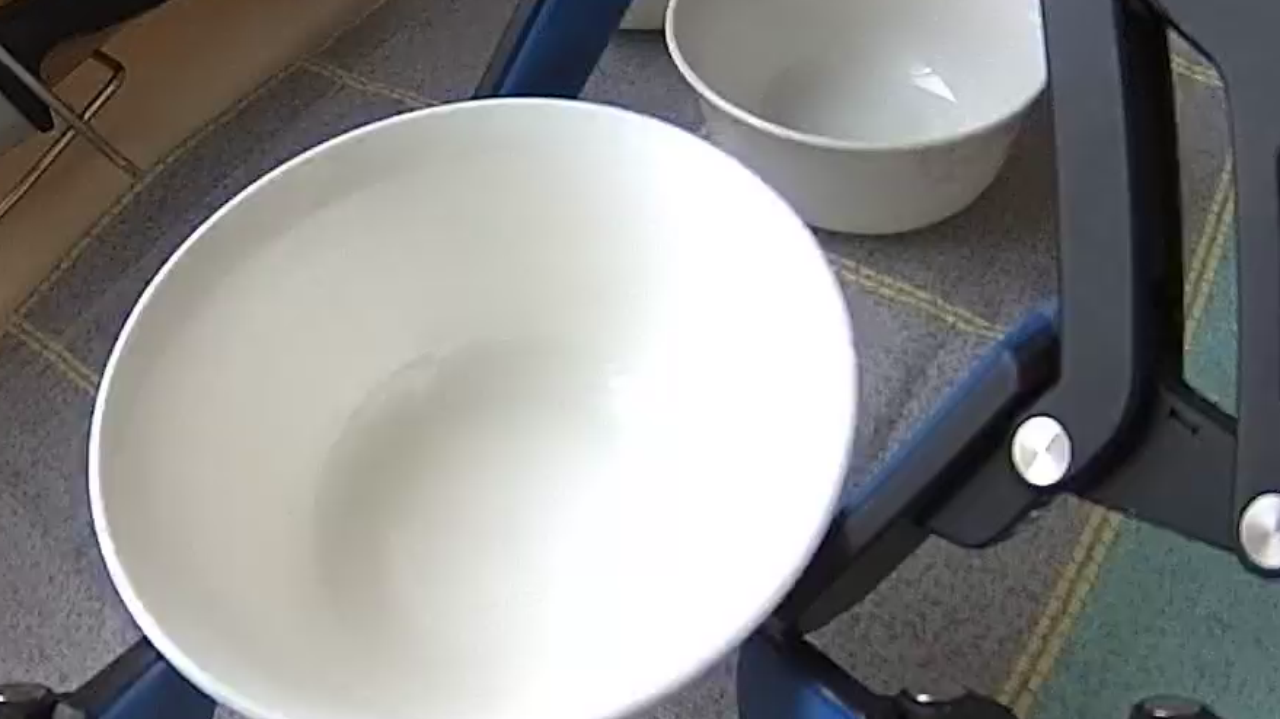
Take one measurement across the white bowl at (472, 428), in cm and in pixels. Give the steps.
Actual size ≈ 10.4 cm
Opposite edges: (127, 603), (822, 256)
Size in pixels = √((822 − 127)² + (603 − 256)²) = 777 px
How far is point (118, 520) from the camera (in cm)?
14.3
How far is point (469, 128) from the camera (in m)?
0.177
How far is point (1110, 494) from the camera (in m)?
0.101
